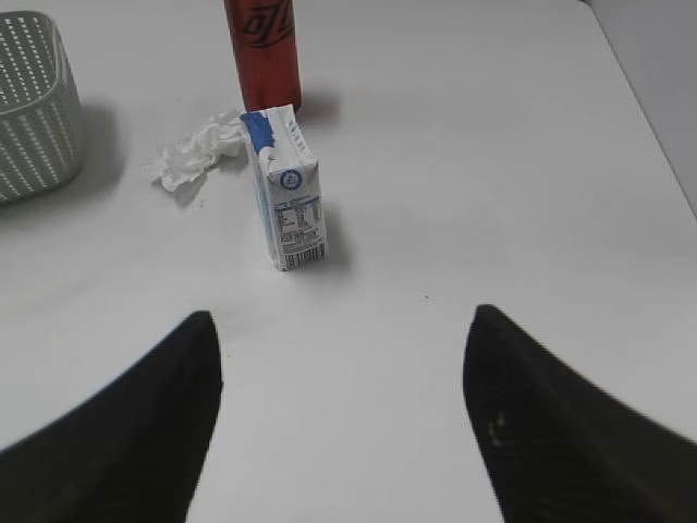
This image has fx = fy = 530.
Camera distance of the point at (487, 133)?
Roughly 49.3 centimetres
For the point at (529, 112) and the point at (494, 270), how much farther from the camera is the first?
Roughly 11.3 centimetres
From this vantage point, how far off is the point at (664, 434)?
Roughly 7.3 centimetres
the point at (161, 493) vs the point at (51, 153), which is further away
The point at (51, 153)
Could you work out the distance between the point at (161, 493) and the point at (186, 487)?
Roughly 1.4 centimetres
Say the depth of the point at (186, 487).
Roughly 9.9 centimetres
